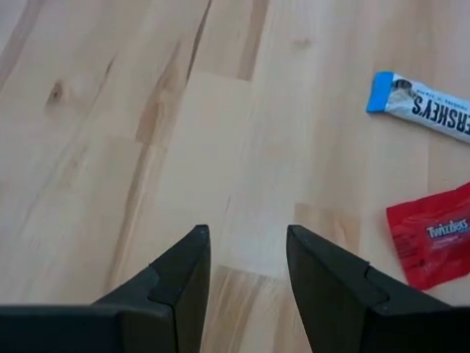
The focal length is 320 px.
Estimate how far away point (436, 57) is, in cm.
24.7
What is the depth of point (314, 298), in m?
0.082
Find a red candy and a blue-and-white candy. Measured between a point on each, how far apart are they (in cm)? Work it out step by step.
Red candy: pixel (469, 224), depth ≈ 19.8 cm
Blue-and-white candy: pixel (433, 112), depth ≈ 22.0 cm
Offset in the image plane ≈ 7.4 cm
Depth offset = 22.0 - 19.8 = 2.2 cm
Straight-line distance = sqrt(offset in the image plane^2 + depth offset^2) = sqrt(7.4^2 + 2.2^2) = 7.7 cm
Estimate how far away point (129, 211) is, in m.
0.197
